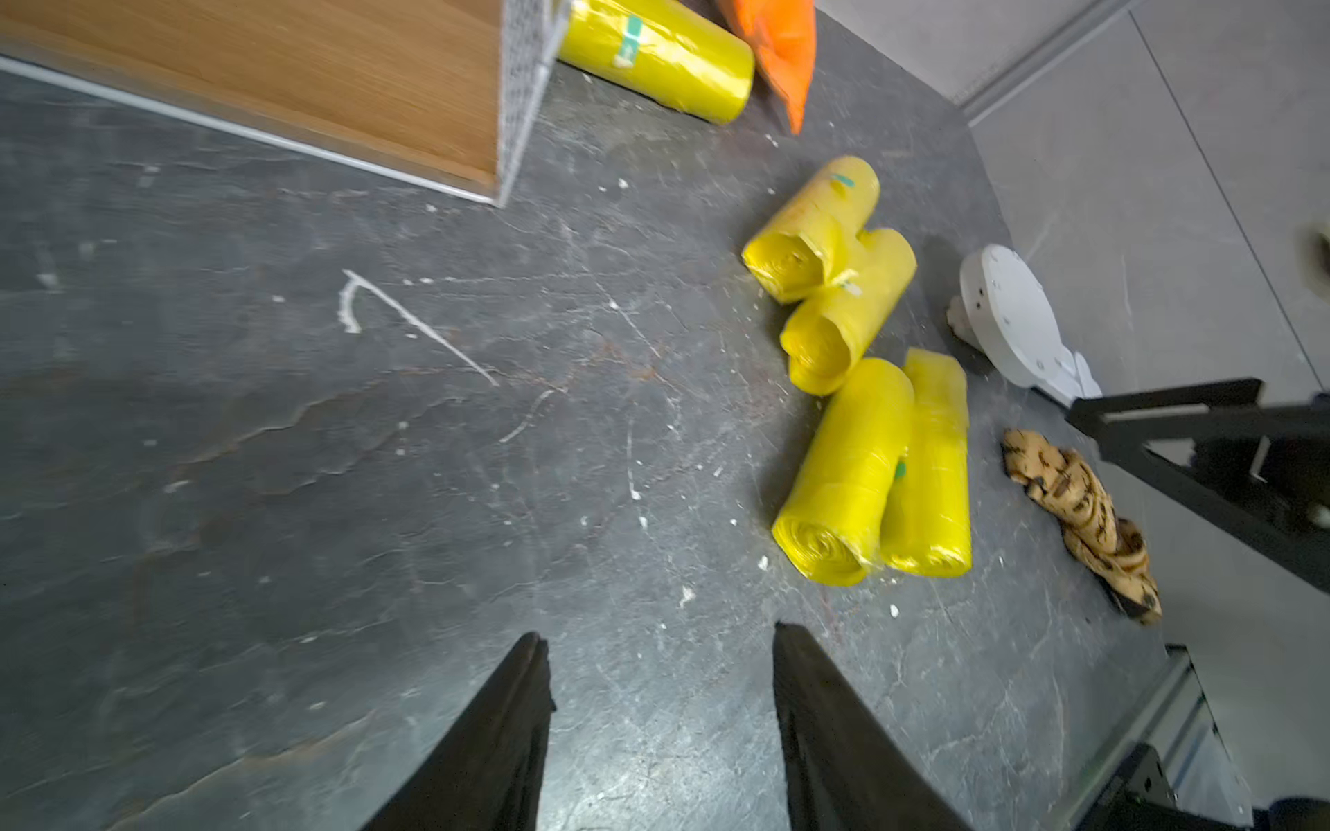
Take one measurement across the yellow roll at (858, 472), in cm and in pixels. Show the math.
True size ≈ 13.4 cm
Edge pixels: (811, 579), (903, 374)
Size in pixels = sqrt((903 - 811)^2 + (579 - 374)^2) = 225 px
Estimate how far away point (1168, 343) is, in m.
0.563
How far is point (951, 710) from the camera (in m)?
0.299
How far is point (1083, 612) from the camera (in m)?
0.434
